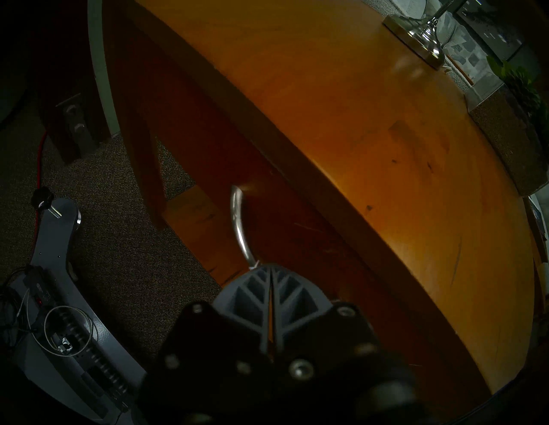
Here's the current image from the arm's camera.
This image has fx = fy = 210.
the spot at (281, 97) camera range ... 3.6 in
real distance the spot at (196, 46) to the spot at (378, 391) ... 5.5 in
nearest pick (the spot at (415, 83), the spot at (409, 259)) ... the spot at (409, 259)
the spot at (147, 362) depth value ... 18.4 in
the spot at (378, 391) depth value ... 1.5 in
